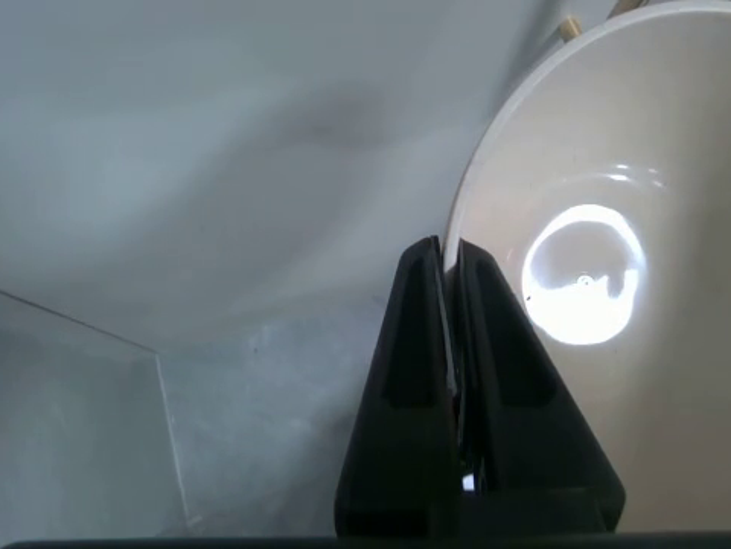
How far is the spot at (329, 438) from the spot at (113, 514) in millimetres? ~273 millimeters
What's farther from the viewpoint: the spot at (113, 514) or the spot at (37, 455)? The spot at (113, 514)
i need the depth for the spot at (329, 438)
[millimetres] ~693 millimeters
What distance is the spot at (599, 263) from the camera at in millimetres? ~169 millimeters
Estimate the true distance between the spot at (37, 455) and the spot at (599, 263). [millimetres] ~446 millimeters
I need to know: is the spot at (31, 423) nearer the camera than the spot at (704, 301) is? Write 1 for yes and 0 for no. 0
Q: distance between the spot at (597, 203) and the spot at (704, 301) in millimetres? ~51 millimeters
